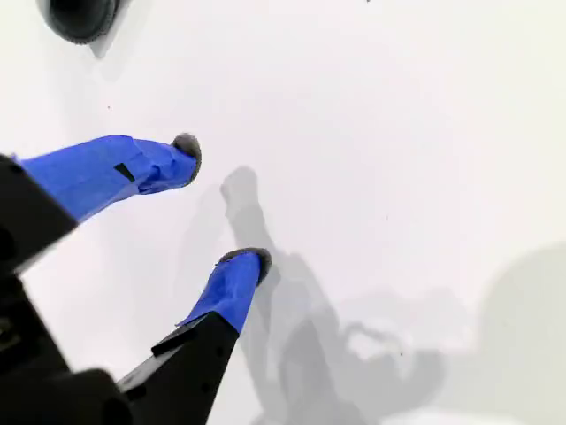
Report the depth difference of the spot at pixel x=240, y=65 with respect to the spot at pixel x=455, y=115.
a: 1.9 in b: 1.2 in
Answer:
a
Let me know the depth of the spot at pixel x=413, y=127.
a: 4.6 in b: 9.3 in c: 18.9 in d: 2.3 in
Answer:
a
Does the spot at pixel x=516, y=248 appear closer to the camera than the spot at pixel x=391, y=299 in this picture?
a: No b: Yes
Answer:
b
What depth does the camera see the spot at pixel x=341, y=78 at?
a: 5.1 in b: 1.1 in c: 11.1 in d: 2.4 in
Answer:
a
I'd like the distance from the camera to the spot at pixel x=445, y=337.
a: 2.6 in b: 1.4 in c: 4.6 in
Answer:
c
